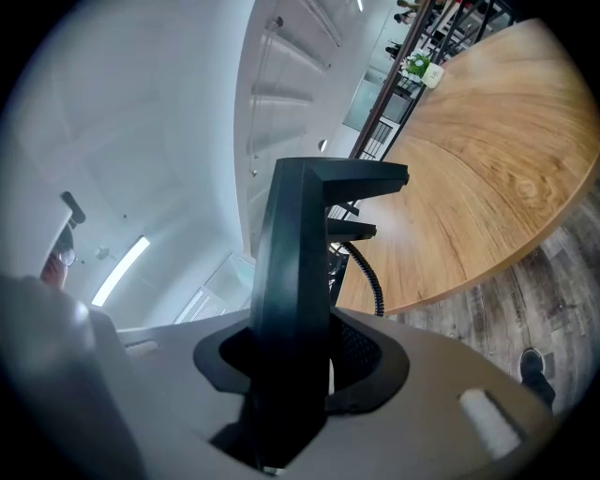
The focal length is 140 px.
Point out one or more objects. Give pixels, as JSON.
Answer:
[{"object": "black telephone", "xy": [295, 282]}]

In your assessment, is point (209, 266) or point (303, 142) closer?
point (209, 266)

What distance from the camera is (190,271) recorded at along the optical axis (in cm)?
262.9

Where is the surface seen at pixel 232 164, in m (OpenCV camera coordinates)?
(-0.913, -0.998, 1.648)

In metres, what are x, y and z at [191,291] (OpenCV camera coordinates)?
(-2.423, 1.139, 2.563)

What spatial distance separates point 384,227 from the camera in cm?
48.1

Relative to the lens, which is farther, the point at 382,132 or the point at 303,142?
the point at 303,142

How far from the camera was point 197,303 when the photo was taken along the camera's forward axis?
2527 mm

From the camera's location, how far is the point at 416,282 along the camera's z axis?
0.222 meters

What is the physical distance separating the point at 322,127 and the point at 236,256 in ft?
21.758

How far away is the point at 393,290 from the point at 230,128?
6.579 feet

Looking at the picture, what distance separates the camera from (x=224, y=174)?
187.0 cm

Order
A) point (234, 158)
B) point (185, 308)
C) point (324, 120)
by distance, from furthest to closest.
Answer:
point (324, 120) → point (185, 308) → point (234, 158)

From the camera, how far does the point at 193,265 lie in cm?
269.0

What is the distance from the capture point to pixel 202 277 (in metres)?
2.750

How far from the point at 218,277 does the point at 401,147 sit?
3.732 meters

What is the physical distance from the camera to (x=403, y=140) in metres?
0.638

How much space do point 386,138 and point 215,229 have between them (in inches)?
280.85
